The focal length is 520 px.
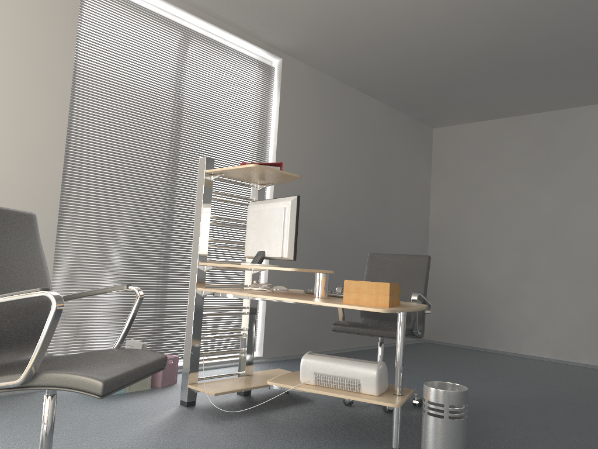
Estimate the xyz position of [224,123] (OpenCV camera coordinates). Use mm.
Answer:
(-665, -905, 4624)

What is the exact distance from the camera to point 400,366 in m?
2.64

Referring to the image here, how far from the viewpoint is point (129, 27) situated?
394cm

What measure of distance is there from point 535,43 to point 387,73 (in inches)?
57.2

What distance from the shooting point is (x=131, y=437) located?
2.59m

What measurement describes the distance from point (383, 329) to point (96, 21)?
9.72 ft

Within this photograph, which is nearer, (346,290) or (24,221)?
(24,221)

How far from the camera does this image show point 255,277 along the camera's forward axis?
362 centimetres

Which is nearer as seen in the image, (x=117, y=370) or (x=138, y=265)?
(x=117, y=370)

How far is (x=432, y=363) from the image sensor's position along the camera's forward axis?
5330 millimetres

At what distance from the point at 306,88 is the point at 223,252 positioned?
196 cm

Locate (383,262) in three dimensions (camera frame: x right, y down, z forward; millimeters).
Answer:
(647, 293, 3968)

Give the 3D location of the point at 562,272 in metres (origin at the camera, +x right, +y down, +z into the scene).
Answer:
(3.08, 0.56, 6.05)

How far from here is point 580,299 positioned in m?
5.89

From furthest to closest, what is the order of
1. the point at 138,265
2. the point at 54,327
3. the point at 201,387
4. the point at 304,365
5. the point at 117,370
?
the point at 138,265
the point at 201,387
the point at 304,365
the point at 117,370
the point at 54,327

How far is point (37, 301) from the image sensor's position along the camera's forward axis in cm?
194

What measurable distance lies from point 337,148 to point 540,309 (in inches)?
122

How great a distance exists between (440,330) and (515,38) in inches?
155

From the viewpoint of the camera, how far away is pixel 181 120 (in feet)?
14.1

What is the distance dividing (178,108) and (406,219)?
361 cm

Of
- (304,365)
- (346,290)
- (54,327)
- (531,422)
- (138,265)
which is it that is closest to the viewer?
(54,327)

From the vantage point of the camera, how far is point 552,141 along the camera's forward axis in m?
6.28
